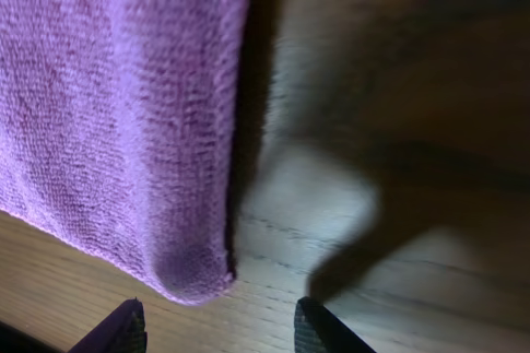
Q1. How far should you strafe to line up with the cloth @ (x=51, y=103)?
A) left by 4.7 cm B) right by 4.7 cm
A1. A) left by 4.7 cm

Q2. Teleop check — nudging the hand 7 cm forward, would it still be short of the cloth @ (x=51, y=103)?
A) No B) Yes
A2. A) No

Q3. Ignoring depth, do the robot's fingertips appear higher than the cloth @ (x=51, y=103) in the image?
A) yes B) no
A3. B) no

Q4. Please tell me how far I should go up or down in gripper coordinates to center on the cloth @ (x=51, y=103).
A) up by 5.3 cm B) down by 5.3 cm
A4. A) up by 5.3 cm

